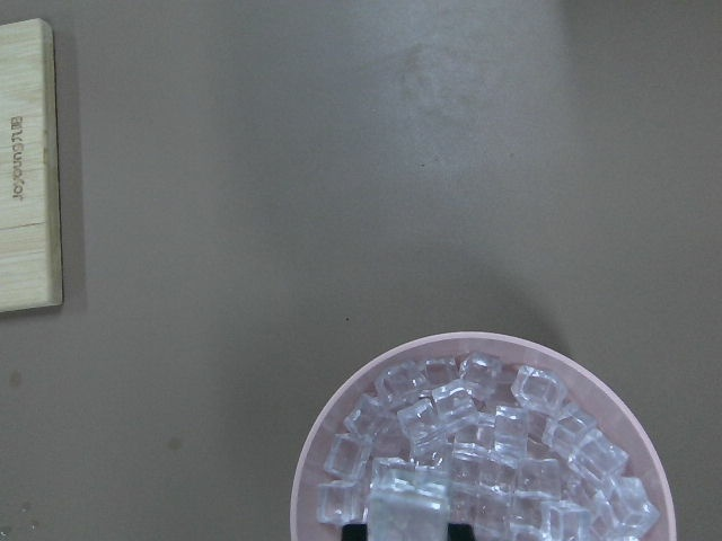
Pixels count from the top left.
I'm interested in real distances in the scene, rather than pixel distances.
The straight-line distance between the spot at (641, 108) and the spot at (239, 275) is 32.5 centimetres.
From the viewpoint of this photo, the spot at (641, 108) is 38.2 centimetres away.
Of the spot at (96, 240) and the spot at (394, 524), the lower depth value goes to the spot at (394, 524).
